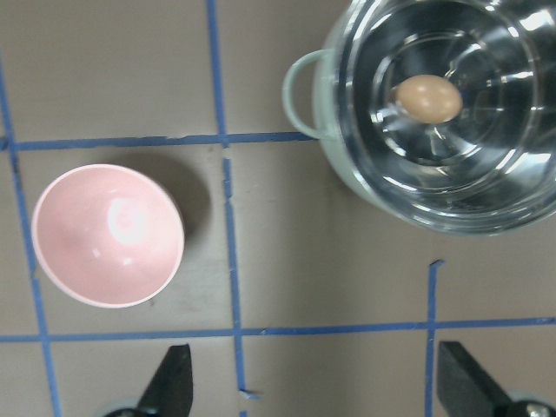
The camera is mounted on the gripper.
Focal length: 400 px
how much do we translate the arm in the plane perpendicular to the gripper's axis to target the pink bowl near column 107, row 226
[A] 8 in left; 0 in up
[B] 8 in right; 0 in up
A
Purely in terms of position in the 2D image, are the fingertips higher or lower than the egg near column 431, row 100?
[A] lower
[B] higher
A
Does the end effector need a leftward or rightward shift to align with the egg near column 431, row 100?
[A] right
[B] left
A
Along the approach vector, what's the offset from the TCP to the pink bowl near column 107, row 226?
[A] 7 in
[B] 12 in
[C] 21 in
B
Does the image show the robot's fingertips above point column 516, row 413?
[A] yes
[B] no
A
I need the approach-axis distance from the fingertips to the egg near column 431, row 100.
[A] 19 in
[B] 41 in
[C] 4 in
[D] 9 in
D
